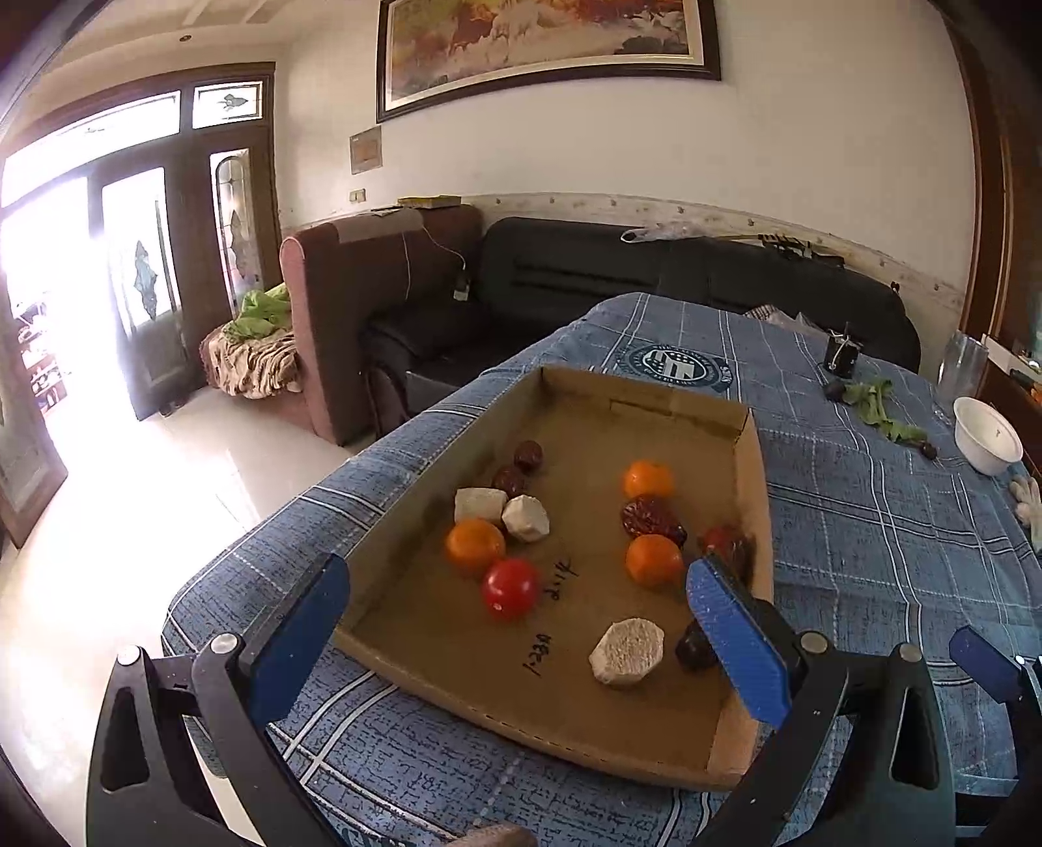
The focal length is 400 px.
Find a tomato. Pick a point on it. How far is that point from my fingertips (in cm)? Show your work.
Where the fingertips would meet: pixel (518, 543), depth ≈ 13.1 cm
Tomato: pixel (512, 580), depth ≈ 18.7 cm
Ahead = object depth - fingertip depth = 18.7 - 13.1 = 5.6 cm
Right of the fingertips ≈ -0.3 cm
Down from the fingertips ≈ 3.5 cm
Total distance = √(ahead² + right² + down²) = √(5.6² + (-0.3)² + 3.5²) = 6.6 cm
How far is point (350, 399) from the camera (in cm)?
153.2
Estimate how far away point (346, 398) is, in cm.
151.6
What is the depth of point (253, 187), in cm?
219.9
